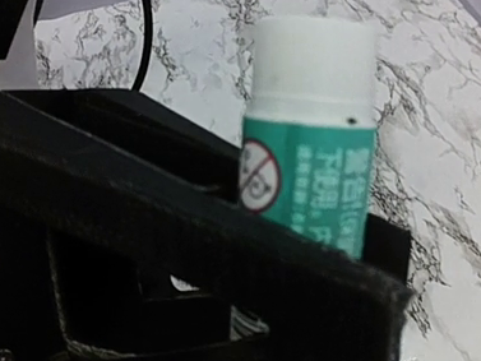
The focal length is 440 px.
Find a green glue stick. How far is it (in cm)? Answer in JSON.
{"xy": [310, 129], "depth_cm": 5.4}
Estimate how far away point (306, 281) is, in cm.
5.0
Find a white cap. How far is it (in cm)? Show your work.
Position in the image: (310, 59)
Endpoints: (253, 56), (376, 64)
Span in the image = √((376 - 253)² + (64 - 56)²) = 123 px
Actual span ≈ 1.6 cm
Distance from the camera = focal length · actual span / span in the image = 440 · 1.6 / 123 = 5.7 cm
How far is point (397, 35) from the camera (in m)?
0.584
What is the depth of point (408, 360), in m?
0.348
